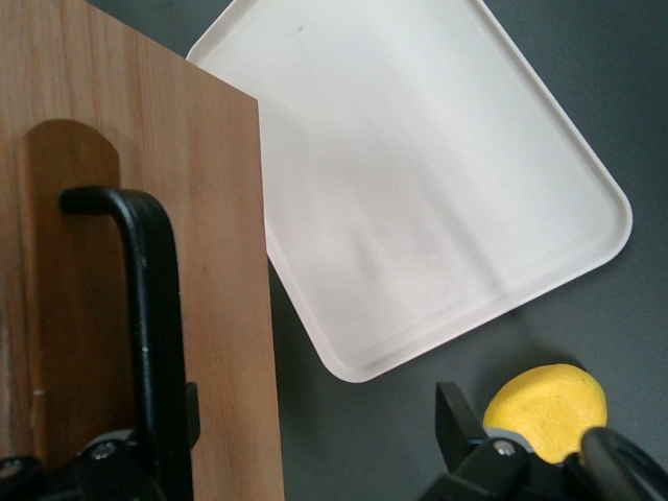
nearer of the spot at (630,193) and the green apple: no green apple in this image
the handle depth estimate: 0.107m
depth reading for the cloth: not found
